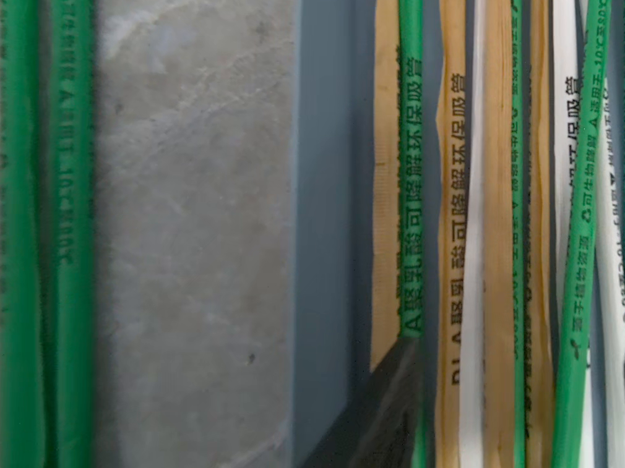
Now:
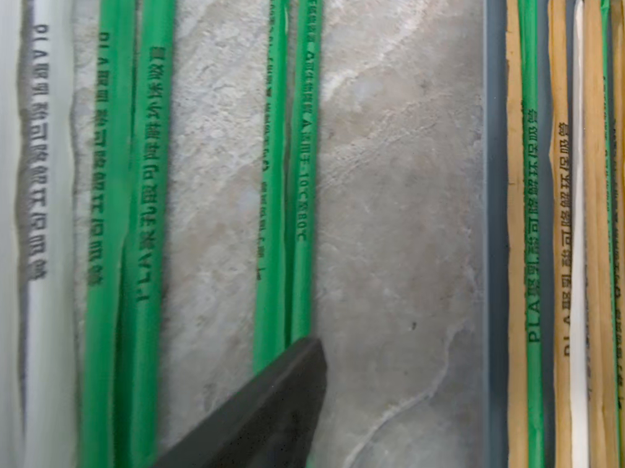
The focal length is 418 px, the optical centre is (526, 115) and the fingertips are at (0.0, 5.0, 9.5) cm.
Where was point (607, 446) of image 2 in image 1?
out of view
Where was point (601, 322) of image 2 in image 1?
[500, 338]
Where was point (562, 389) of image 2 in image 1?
[448, 427]
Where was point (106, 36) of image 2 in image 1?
out of view
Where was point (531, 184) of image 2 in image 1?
[411, 162]
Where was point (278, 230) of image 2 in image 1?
[28, 255]
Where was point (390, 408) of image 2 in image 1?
[219, 467]
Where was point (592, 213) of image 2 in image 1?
[492, 196]
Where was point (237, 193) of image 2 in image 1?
out of view
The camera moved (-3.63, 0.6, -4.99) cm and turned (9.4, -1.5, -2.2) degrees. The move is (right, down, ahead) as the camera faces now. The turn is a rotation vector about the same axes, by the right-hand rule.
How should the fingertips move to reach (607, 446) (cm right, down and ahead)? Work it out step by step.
In image 1: out of view, so can't triangulate
Depth: about 15.1 cm
Right of the camera: about 3.0 cm
Down from the camera: about 11.2 cm
Offset = (right, down, depth) - fingertips = (3.0, 11.2, 15.1) - (0.0, 5.0, 9.5) = (3.0, 6.2, 5.6) cm
Is that point where the fingertips would close? no
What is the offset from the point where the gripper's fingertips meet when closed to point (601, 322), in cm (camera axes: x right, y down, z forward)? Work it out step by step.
In image 1: (500, 338)
Lens distortion: small
Corrected for the turn = (500, 338) rotated by (-9.4, 1.5, 2.2) degrees = (498, 434)
Disparity in y = 434 - 322 = 112 px
Pixels from centre = 434 - 115 = 319 px
Depth = (focal length * move down - pixels from centre * move ahead) / disparity = (418 * 0.6 - 319 * (-4.99)) / 112 = (250.8 - (-1591.81)) / 112 = 1842.61 / 112 = 16.5 cm
Right of the camera: about 2.9 cm
Down from the camera: about 7.6 cm
Offset = (right, down, depth) - fingertips = (2.9, 7.6, 16.5) - (0.0, 5.0, 9.5) = (2.9, 2.6, 7.0) cm
Is that point where the fingertips would close? no
